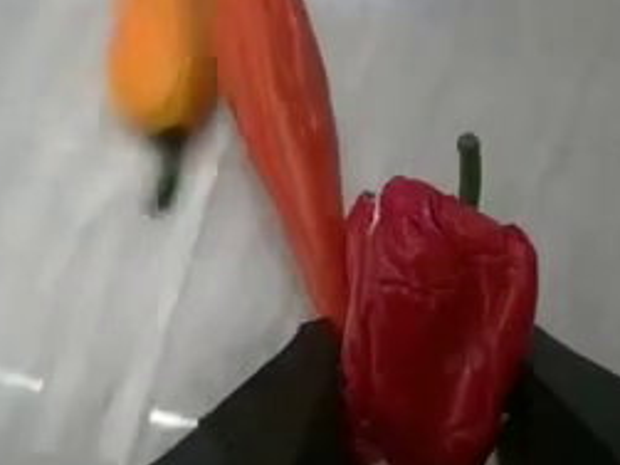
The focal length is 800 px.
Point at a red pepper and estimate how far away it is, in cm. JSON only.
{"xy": [443, 265], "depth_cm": 9.1}
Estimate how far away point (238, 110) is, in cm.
11.7
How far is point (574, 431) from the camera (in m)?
0.077
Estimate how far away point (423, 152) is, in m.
0.136
